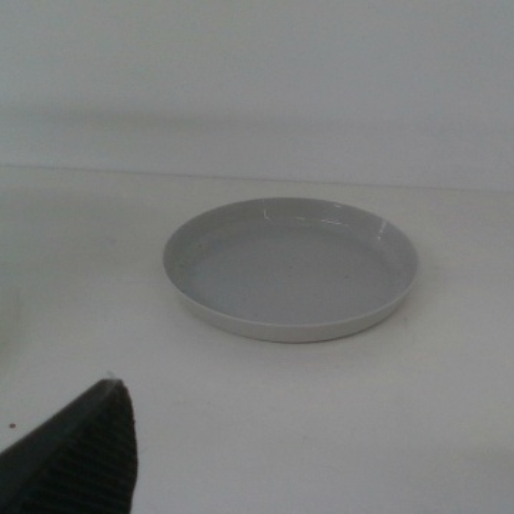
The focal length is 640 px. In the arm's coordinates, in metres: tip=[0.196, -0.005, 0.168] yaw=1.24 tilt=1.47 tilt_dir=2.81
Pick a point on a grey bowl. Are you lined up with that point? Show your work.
Grey bowl: at (293, 269)
Where the gripper would land if lowered vertically: below the picture
Gap right in the picture ≈ -0.006 m
Gap up in the picture ≈ 0.333 m
Picture right, in the arm's axes = (cos(yaw), sin(yaw)) = (cos(1.24), sin(1.24)) = (0.325, 0.946)
Picture up, in the arm's axes = (-sin(yaw), cos(yaw)) = (-0.946, 0.325)
Move = gap right × picture right + gap up × picture up = -0.006 × (0.325, 0.946) + 0.333 × (-0.946, 0.325) = (-0.317, 0.103) m
New position = tip + move = (0.196, -0.005) + (-0.317, 0.103) = (-0.121, 0.098) m
Length of the move = √((-0.317)² + 0.103²) = 0.333 m
Lined up (within 0.02 m)? 0.333 ≥ 0.02, so no
